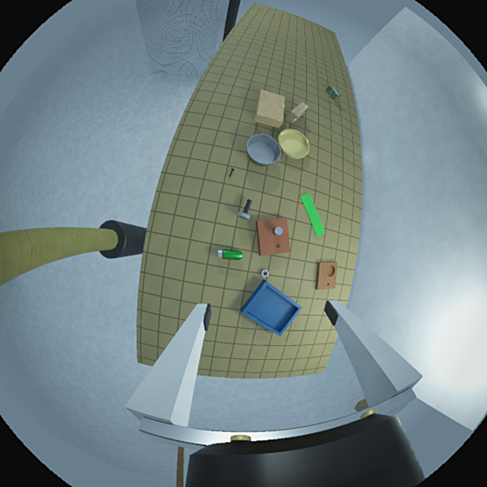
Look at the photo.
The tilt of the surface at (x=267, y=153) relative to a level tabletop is 0 deg.
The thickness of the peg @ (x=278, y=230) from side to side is 18 mm.
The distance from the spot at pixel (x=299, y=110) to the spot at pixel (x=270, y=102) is 86 mm.
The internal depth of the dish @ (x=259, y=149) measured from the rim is 29 mm.
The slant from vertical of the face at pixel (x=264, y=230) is 90 deg.
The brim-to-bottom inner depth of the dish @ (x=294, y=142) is 13 mm.
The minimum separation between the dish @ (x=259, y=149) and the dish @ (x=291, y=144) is 12 mm.
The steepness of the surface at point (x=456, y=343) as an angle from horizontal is 90 deg.
